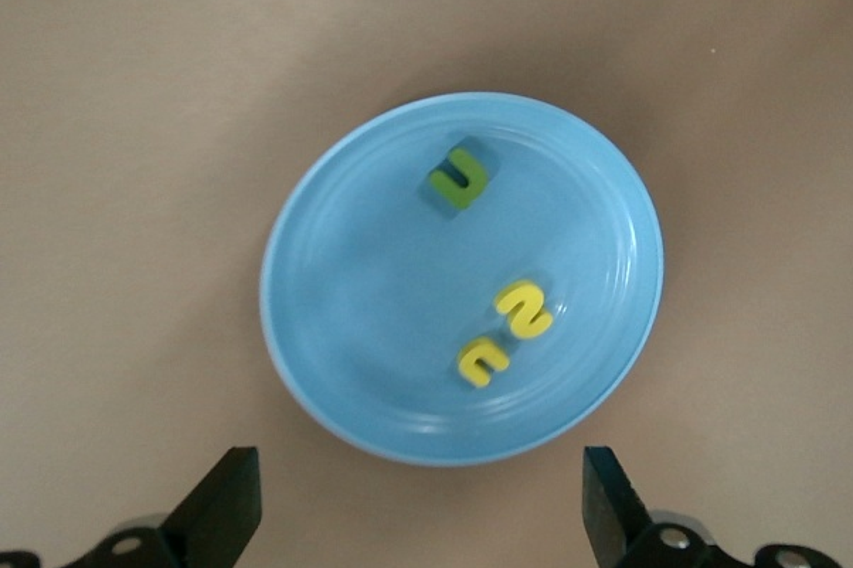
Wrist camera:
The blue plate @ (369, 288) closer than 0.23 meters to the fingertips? yes
